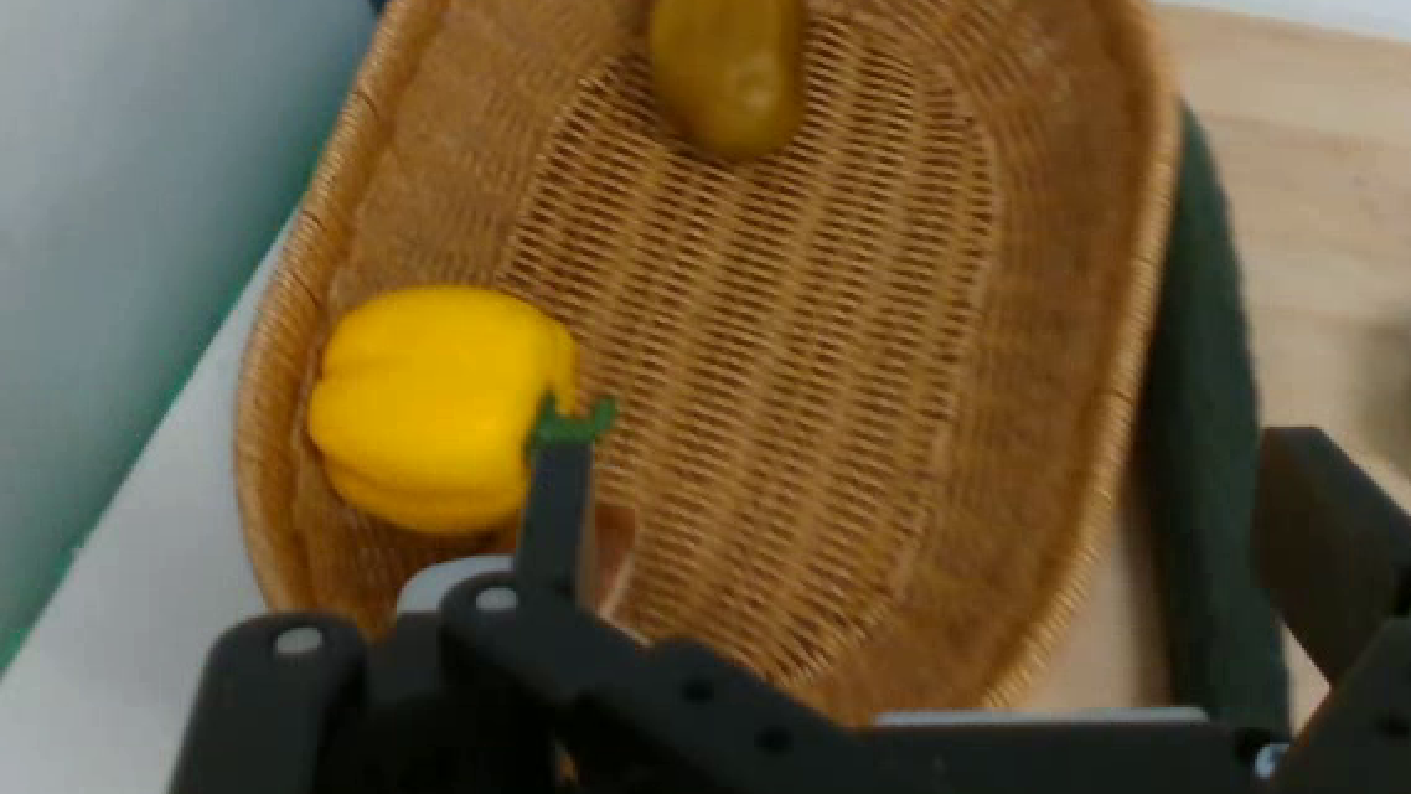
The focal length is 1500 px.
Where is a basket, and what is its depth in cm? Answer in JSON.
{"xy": [864, 341], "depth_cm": 52.4}
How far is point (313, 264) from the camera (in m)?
0.482
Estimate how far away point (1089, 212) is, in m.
0.509
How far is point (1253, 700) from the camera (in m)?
0.445
